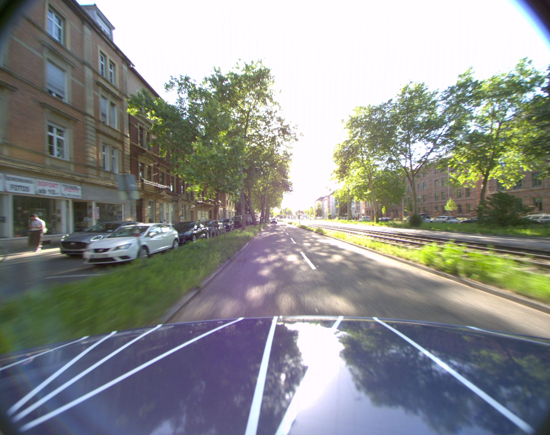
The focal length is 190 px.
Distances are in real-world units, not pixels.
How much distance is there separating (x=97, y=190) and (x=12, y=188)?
465cm

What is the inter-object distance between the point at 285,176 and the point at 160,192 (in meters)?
26.4

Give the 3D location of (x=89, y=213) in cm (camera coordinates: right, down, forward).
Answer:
(-1347, -47, 1395)

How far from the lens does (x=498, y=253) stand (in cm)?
919

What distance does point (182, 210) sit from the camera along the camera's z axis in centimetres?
2743

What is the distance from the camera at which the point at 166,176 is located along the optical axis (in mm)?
24541

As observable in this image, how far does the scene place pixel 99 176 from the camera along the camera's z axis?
1425cm

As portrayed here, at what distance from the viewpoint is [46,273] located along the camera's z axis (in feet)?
21.4

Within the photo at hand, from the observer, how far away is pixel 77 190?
12.7 metres

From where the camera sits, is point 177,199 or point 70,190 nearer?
point 70,190

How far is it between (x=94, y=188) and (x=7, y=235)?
17.4 ft

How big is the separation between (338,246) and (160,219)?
2144cm

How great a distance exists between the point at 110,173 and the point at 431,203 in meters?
70.9

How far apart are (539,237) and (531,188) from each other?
1071 inches

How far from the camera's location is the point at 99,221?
1707cm

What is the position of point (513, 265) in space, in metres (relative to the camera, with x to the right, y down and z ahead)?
(8.55, 1.64, 6.96)

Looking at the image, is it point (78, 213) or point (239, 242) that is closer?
point (239, 242)

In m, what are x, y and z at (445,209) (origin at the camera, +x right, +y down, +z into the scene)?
(45.36, -2.81, 51.77)

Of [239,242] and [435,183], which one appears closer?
[239,242]

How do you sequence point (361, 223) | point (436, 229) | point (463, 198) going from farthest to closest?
point (463, 198), point (361, 223), point (436, 229)

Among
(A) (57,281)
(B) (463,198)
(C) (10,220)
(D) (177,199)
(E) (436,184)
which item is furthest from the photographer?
(E) (436,184)

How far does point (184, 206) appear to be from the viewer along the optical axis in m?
28.5

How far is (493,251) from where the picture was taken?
9441 millimetres
